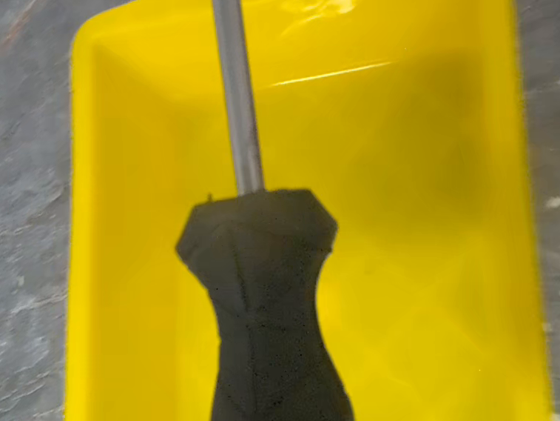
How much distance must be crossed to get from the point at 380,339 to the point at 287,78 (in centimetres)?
13.5

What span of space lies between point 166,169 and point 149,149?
0.018 m

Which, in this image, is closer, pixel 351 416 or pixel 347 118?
pixel 351 416

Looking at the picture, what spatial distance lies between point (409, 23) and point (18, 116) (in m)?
0.255

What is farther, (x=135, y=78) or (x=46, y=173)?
(x=46, y=173)

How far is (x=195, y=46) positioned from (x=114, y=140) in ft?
0.180

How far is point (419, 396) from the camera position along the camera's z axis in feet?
0.739

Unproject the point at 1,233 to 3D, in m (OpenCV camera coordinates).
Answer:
(-0.174, 0.014, 0.329)

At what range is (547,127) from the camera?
0.738 ft

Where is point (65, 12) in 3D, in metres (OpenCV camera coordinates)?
(-0.136, -0.118, 0.336)

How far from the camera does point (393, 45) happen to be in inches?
9.30

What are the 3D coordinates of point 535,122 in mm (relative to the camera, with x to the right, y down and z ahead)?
(121, -39, 227)

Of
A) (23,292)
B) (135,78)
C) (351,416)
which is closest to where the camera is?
(351,416)

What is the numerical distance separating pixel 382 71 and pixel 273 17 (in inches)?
2.66

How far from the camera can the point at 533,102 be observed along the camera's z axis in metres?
0.229

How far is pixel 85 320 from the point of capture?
0.209 meters

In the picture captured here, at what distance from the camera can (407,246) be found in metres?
0.237

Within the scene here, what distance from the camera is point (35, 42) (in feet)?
1.120

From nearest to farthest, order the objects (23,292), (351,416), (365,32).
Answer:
(351,416), (365,32), (23,292)

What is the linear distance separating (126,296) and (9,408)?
13.9cm

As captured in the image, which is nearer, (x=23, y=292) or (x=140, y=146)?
(x=140, y=146)

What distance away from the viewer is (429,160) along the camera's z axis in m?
0.239

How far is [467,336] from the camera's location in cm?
22.2
